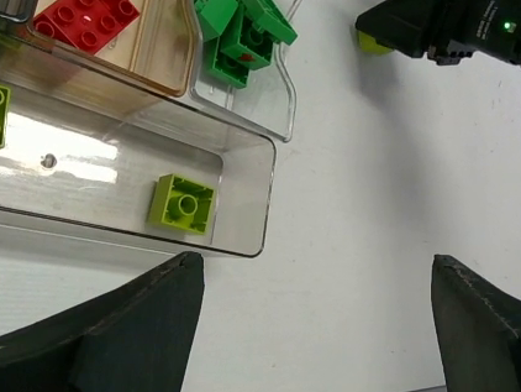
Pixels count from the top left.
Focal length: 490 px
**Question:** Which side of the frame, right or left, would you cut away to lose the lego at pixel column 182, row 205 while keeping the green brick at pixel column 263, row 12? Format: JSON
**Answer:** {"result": "left"}

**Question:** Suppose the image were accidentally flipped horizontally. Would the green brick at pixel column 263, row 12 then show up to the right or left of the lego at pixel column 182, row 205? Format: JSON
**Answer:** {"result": "left"}

